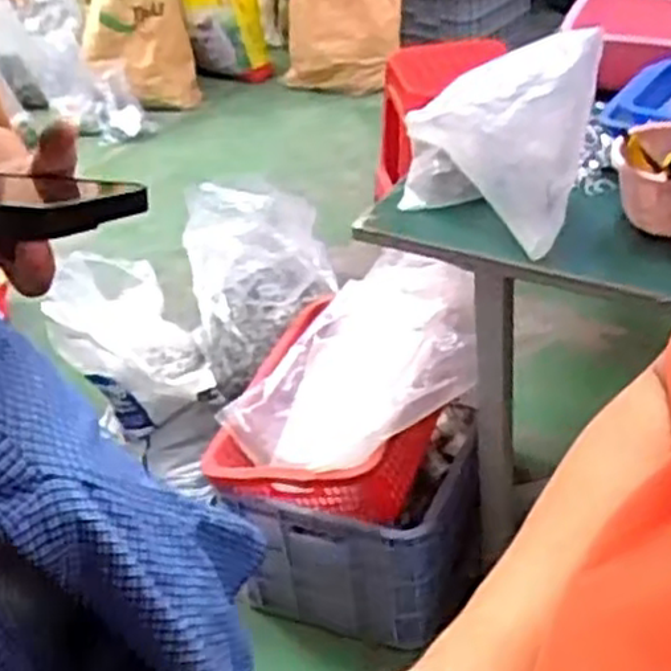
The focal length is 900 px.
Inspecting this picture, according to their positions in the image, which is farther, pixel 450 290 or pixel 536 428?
pixel 536 428

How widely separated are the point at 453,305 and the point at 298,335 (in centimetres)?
27.9

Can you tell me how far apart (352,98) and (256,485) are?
1472 millimetres

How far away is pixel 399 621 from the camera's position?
4.465 feet

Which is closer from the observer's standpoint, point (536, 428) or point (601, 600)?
point (601, 600)

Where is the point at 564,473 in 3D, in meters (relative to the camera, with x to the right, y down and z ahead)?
(0.093, 0.056, 0.358)

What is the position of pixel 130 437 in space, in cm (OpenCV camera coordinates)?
(-35.1, 17.7, 159.0)

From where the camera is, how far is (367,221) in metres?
1.034

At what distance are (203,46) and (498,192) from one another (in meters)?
1.731

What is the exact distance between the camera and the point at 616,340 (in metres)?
1.795

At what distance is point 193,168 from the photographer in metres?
2.245

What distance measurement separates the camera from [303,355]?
1.468 meters

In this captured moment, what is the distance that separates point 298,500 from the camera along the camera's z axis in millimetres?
1282

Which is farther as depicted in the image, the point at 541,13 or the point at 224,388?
the point at 541,13

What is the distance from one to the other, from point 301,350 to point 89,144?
1529 millimetres

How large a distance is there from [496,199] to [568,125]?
143 millimetres

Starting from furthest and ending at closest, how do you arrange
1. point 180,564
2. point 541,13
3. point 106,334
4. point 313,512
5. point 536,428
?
point 541,13, point 536,428, point 106,334, point 313,512, point 180,564

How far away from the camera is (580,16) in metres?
1.166

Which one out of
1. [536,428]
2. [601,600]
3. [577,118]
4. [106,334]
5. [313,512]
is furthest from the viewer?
[536,428]

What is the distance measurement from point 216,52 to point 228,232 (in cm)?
120.8

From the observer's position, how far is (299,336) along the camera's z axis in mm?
1482

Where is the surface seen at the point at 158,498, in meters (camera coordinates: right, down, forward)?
(-0.126, 0.117, 0.652)

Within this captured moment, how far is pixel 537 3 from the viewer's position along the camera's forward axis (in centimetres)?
248.2
